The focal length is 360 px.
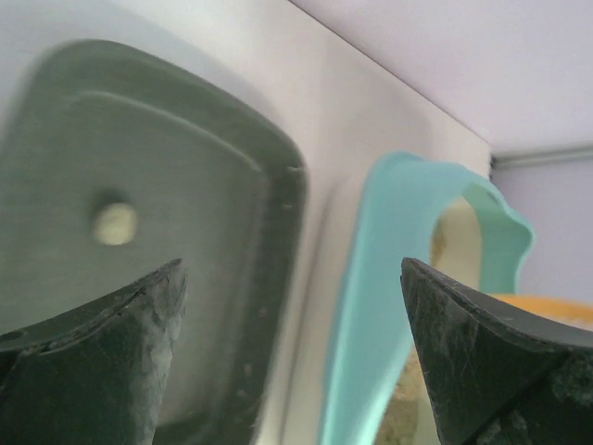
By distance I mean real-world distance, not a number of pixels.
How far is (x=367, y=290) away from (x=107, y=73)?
12.49 inches

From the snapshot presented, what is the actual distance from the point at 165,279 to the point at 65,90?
0.243m

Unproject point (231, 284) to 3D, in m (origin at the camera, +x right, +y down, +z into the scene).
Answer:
(-0.074, 0.066, 0.393)

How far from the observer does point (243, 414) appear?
1.164ft

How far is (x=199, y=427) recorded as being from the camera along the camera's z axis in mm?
362

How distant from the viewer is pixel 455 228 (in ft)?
2.078

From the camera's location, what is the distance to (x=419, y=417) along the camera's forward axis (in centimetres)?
59.9

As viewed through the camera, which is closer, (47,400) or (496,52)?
(47,400)

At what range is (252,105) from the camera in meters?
0.416

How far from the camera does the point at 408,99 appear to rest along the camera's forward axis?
0.625 m

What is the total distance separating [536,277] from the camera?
32.12 inches

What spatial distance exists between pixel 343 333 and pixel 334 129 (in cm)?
27.6

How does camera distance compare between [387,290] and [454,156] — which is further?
[454,156]

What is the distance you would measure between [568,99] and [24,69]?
29.81 inches

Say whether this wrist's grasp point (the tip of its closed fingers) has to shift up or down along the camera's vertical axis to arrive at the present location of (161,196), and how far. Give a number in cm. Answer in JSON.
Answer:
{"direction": "up", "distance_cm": 4.4}

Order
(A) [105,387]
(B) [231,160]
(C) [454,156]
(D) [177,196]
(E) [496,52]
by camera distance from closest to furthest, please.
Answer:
(A) [105,387] → (D) [177,196] → (B) [231,160] → (E) [496,52] → (C) [454,156]

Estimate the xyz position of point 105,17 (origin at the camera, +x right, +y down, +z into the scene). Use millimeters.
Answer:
(-173, -183, 317)

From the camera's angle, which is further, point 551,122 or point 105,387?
point 551,122

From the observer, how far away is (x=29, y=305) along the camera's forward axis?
0.277 m

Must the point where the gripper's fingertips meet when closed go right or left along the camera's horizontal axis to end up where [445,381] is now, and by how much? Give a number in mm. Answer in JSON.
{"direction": "right", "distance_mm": 46}

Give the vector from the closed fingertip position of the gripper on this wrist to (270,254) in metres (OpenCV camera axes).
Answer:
(-0.030, 0.016, 0.248)

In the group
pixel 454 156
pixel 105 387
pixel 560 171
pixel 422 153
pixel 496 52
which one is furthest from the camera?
pixel 560 171

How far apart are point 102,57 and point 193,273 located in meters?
0.205

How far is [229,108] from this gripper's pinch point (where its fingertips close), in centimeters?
23.4

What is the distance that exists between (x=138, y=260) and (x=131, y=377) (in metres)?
0.254

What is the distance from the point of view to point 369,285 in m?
0.393

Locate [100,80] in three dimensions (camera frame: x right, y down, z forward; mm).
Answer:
(-163, -117, 293)
